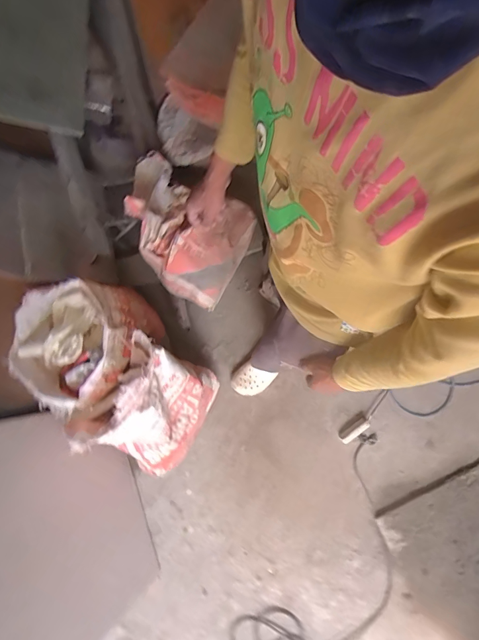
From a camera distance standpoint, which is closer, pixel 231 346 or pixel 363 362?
pixel 363 362

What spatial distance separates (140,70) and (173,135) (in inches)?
12.92

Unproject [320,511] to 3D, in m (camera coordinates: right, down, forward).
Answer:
(0.272, 0.643, 1.252)

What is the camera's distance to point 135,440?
102.9 cm

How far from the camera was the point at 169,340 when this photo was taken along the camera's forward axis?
4.258ft

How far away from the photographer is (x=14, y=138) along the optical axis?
49.16 inches

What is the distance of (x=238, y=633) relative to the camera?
1198 mm

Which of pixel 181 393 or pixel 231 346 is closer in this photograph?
pixel 181 393

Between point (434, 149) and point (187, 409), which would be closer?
point (434, 149)

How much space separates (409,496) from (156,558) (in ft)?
2.84

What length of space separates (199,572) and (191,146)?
1.47m

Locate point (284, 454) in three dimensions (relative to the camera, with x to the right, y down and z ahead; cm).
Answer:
(15.5, 46.8, 129.7)

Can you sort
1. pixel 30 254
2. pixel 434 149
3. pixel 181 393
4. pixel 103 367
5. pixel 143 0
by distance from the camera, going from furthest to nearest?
pixel 143 0
pixel 30 254
pixel 181 393
pixel 103 367
pixel 434 149

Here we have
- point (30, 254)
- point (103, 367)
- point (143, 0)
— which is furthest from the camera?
point (143, 0)

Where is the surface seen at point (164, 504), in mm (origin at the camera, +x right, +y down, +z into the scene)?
(-254, 622, 1259)

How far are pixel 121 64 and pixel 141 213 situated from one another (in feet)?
2.54

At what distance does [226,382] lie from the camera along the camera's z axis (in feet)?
4.42

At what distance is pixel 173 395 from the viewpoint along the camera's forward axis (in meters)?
1.04

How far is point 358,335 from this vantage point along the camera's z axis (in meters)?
0.55

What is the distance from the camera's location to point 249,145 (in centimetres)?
59.7

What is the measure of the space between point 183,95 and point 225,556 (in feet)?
4.75

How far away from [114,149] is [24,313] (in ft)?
2.89

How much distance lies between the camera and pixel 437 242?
0.19 m
